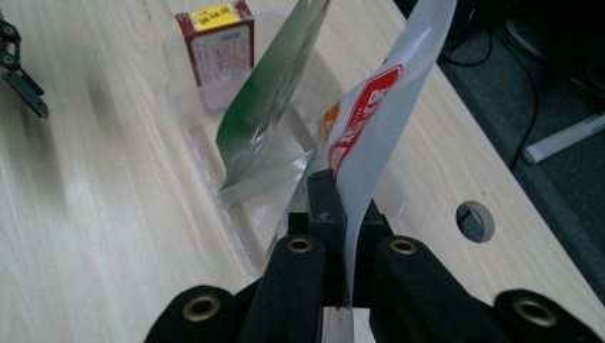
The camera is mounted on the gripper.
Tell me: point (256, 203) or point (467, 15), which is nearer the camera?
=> The closer one is point (256, 203).
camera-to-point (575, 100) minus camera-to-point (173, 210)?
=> Estimated 108.0 cm.
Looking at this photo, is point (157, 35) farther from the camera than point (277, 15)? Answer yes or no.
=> Yes.
